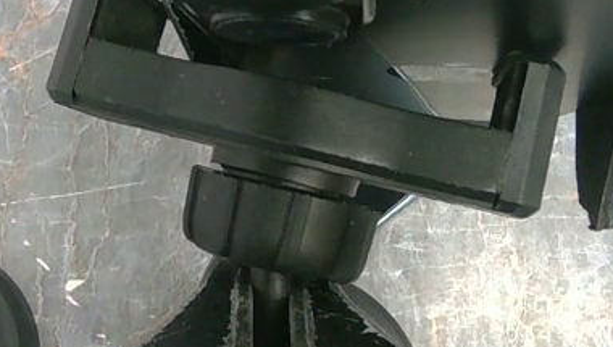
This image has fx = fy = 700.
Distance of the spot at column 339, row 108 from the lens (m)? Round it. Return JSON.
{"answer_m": 0.10}
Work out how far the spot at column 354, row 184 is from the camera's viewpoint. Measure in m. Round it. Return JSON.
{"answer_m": 0.11}
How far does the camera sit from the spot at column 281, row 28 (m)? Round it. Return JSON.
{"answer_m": 0.09}
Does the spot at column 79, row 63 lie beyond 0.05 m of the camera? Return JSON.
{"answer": true}
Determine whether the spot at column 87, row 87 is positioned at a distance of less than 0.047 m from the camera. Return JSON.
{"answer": false}
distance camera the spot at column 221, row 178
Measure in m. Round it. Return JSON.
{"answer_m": 0.11}
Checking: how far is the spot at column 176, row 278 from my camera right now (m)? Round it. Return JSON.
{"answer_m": 0.31}
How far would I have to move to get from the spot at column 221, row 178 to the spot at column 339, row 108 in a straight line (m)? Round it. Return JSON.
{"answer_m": 0.02}
